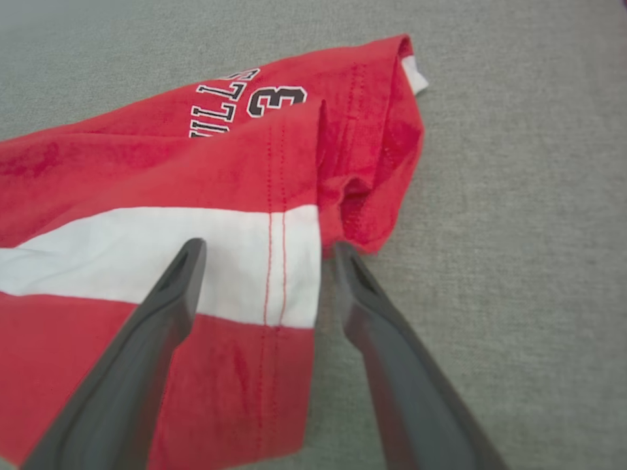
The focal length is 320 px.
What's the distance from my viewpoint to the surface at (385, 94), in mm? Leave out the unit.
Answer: 145
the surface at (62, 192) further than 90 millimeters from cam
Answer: yes
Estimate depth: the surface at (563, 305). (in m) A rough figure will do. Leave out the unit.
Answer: 0.13
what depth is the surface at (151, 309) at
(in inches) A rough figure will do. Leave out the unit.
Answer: 3
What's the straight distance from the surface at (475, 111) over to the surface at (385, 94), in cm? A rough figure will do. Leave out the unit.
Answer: 5
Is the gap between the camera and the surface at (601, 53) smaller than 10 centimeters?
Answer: no
